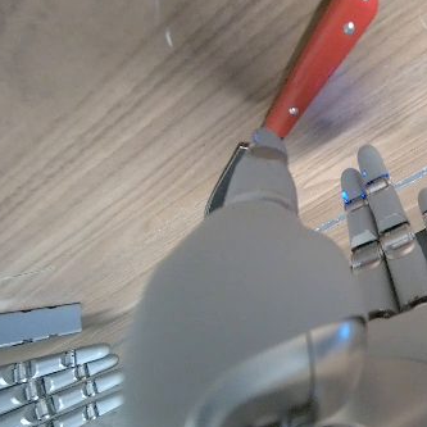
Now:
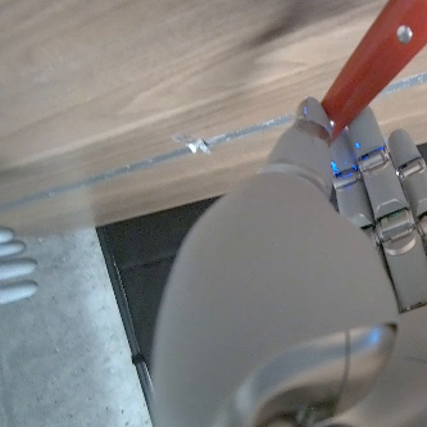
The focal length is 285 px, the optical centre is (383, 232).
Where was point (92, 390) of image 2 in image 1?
out of view
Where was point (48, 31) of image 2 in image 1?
[164, 205]
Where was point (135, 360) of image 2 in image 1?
out of view
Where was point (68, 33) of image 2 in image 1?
[177, 203]
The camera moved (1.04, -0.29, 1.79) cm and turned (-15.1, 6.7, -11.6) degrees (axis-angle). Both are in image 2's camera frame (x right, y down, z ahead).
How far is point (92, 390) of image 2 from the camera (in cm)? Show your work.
Match in image 1: out of view, so can't triangulate
Depth: about 76.4 cm
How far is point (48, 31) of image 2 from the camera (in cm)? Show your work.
Match in image 1: (164, 205)
Lens distortion: small, but non-square pixels can throw off triangulation
Depth: about 14.7 cm
